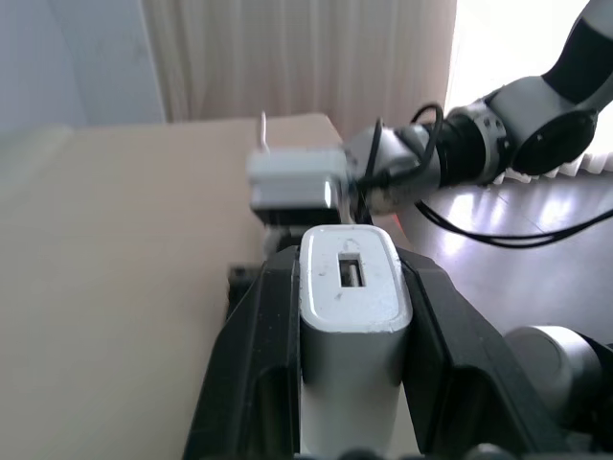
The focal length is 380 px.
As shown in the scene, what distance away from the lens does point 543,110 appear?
0.905 ft

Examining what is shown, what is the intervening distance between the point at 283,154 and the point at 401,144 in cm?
13.4

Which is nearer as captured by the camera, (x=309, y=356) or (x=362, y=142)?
(x=309, y=356)

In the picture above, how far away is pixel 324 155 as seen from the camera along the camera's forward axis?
0.177m

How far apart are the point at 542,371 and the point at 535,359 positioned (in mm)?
12

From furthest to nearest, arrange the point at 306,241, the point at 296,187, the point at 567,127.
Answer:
1. the point at 567,127
2. the point at 296,187
3. the point at 306,241

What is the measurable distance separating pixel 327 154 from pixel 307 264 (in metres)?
0.102

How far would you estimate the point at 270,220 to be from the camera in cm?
19.0

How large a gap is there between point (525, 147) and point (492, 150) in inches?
0.91

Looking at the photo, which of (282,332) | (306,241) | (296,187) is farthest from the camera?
(296,187)

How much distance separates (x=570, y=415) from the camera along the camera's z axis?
0.324 meters

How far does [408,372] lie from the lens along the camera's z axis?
76 mm

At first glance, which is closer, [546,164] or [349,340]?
[349,340]

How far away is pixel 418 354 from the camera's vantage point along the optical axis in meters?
0.070

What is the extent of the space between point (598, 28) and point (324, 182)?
9.07 inches

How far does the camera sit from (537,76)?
0.292 metres

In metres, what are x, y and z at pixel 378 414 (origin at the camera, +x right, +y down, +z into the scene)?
(0.016, 0.041, 0.084)

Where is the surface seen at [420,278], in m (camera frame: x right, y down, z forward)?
(0.024, 0.010, 0.079)

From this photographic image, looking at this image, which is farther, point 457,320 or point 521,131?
point 521,131

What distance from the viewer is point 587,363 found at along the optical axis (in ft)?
1.085

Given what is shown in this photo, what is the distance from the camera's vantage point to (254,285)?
0.256 feet

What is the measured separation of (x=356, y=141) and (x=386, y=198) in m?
0.050

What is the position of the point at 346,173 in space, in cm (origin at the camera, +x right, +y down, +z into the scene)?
(1.9, -2.7, 18.3)
